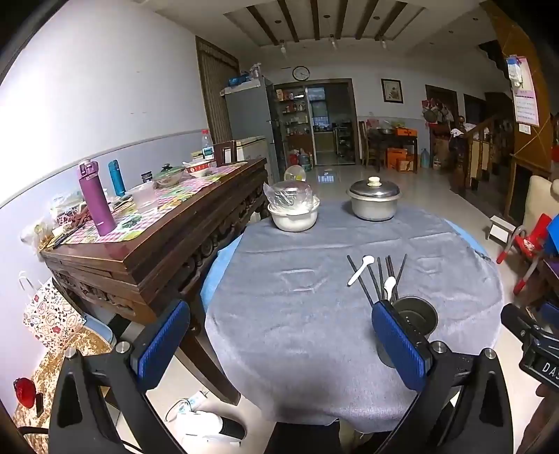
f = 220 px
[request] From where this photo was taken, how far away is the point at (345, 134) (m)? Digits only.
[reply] 4.47
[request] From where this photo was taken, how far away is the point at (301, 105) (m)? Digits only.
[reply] 4.11
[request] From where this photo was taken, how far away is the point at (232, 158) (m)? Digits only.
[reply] 1.49
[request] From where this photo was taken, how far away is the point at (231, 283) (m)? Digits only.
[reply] 0.53
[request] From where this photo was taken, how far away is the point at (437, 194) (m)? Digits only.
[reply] 2.42
